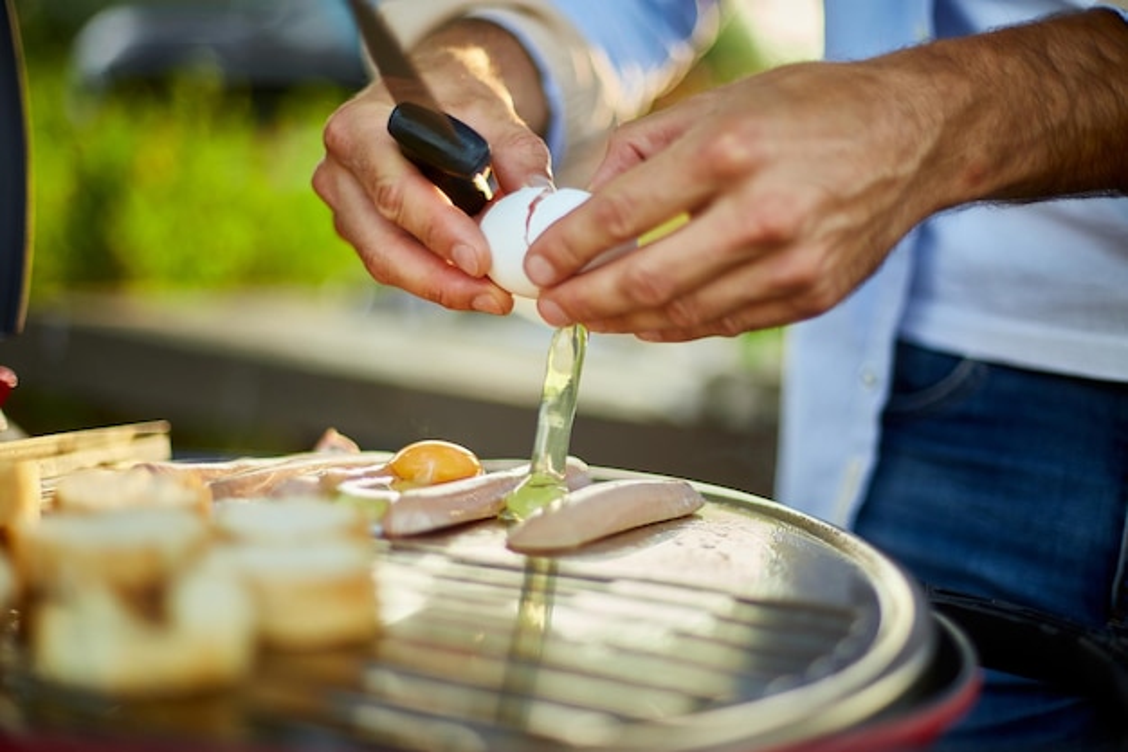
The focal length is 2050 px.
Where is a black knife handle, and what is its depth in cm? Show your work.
Position in the image: (445, 154)
Endpoints: (397, 105), (492, 197)
Span in the image = sqrt((492 - 397)^2 + (197 - 105)^2) = 132 px
Real span: about 5.6 cm
Distance from the camera = focal length * real span / span in the image = 2050 * 5.6 / 132 = 87.0 cm
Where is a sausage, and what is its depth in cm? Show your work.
Position in the image: (463, 500)
Endpoints: (382, 522), (586, 467)
Span in the image = sqrt((586 - 382)^2 + (522 - 467)^2) = 211 px
Real span: about 8.4 cm
Distance from the camera = focal length * real span / span in the image = 2050 * 8.4 / 211 = 81.6 cm
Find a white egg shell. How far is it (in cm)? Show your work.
Position in the image: (523, 231)
Endpoints: (494, 280), (550, 188)
Span in the image = sqrt((550 - 494)^2 + (280 - 188)^2) = 108 px
Real span: about 4.4 cm
Distance from the camera = focal length * real span / span in the image = 2050 * 4.4 / 108 = 83.5 cm
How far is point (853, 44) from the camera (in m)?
1.088
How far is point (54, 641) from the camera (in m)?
0.667
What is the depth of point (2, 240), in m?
1.029
